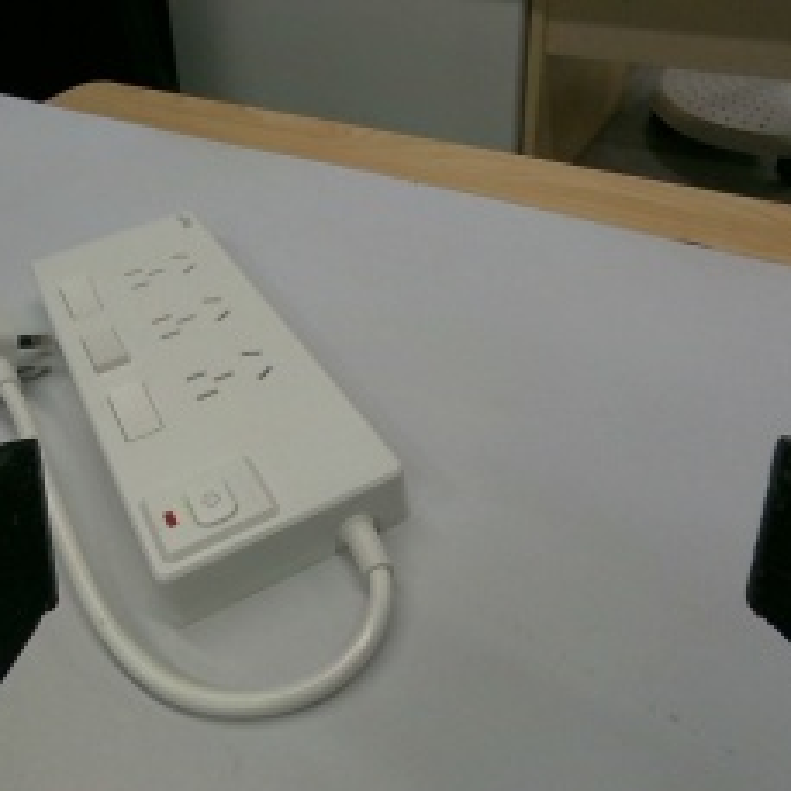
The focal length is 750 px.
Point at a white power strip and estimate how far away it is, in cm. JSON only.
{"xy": [246, 457], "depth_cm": 25.2}
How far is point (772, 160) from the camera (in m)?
1.612
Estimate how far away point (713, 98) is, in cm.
165.0
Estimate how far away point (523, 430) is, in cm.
28.2
